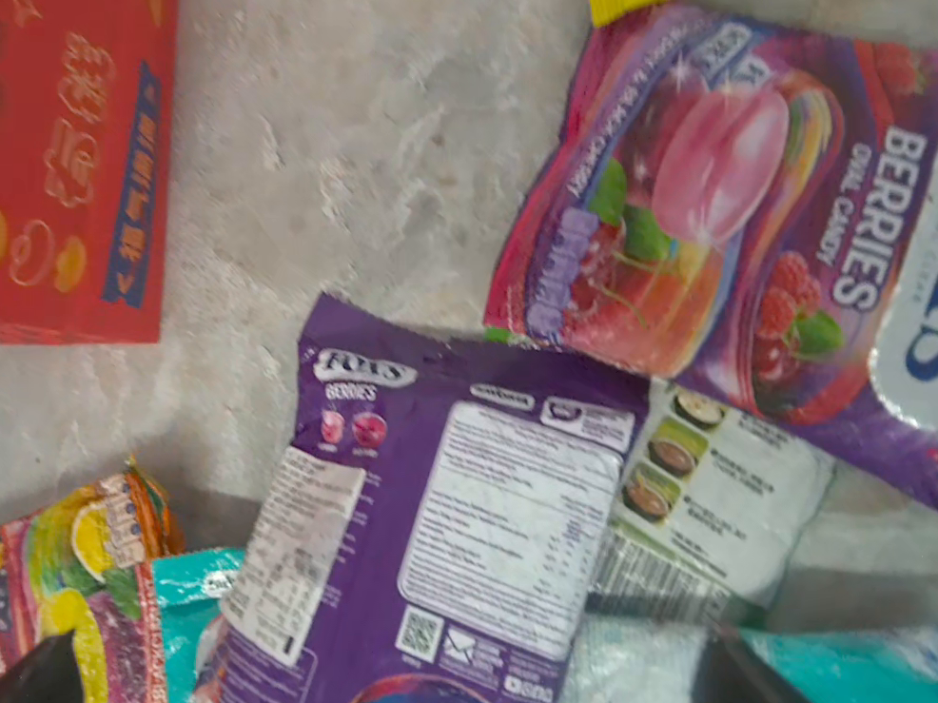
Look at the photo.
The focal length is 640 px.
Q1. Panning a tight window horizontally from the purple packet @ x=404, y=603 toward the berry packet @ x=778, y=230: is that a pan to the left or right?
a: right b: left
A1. a

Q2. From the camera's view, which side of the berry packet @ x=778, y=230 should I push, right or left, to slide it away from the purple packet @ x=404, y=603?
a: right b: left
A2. b

